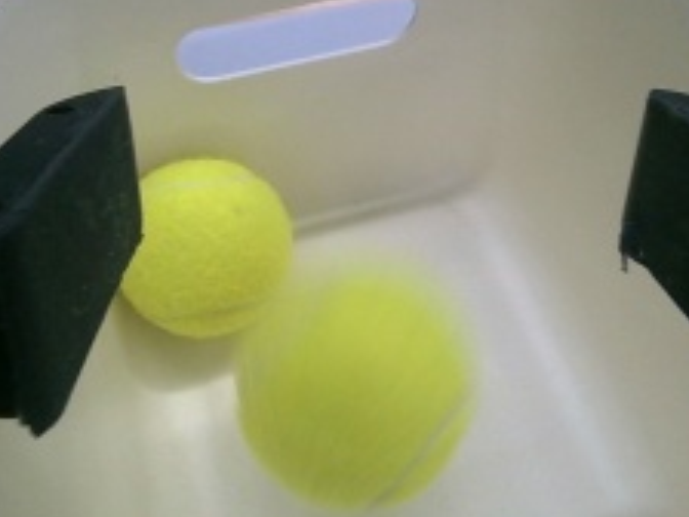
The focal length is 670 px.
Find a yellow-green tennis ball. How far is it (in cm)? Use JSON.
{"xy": [213, 256], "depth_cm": 23.0}
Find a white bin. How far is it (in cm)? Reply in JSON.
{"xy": [438, 143], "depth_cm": 28.4}
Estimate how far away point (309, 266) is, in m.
0.286
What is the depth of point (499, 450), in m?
0.244
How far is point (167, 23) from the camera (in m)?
0.209
